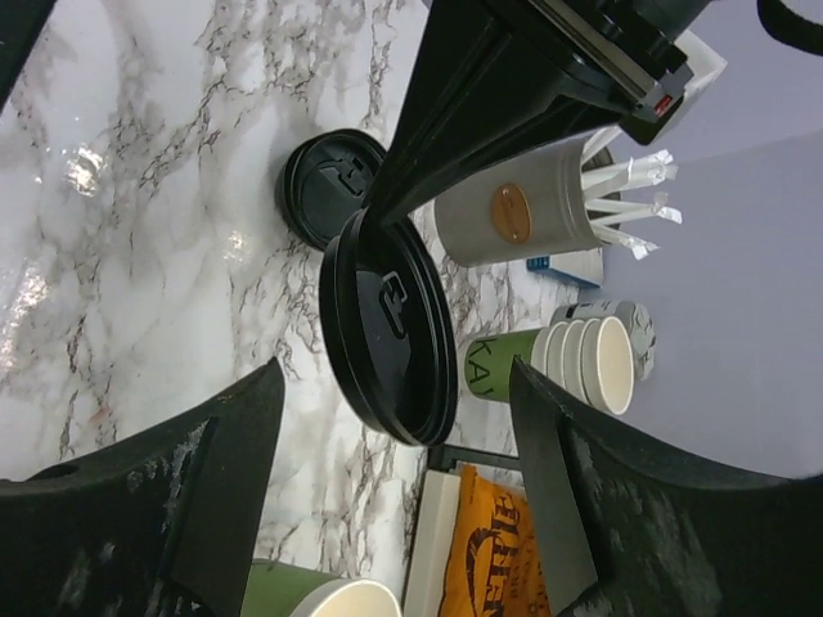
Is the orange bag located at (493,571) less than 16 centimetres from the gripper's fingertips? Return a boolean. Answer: false
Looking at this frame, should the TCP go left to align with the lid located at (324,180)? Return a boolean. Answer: true
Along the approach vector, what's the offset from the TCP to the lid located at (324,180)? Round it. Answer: The lid located at (324,180) is 24 centimetres ahead.
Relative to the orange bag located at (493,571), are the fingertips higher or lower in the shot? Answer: The fingertips are higher in the shot.
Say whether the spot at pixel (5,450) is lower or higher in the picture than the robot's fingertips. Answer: The spot at pixel (5,450) is lower in the picture.
